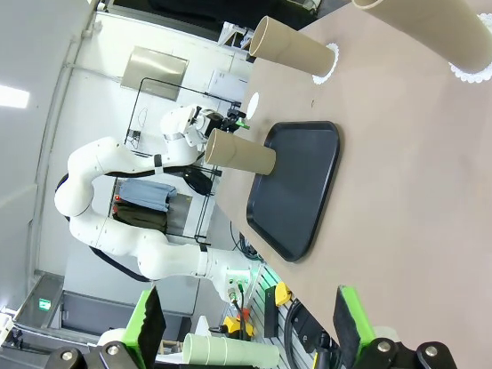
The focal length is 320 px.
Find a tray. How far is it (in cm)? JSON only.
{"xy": [298, 185], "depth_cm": 62.7}
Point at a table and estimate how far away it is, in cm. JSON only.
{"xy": [417, 188], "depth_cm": 34.6}
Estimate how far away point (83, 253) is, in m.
4.12
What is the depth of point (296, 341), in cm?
75.6
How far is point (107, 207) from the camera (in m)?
4.26
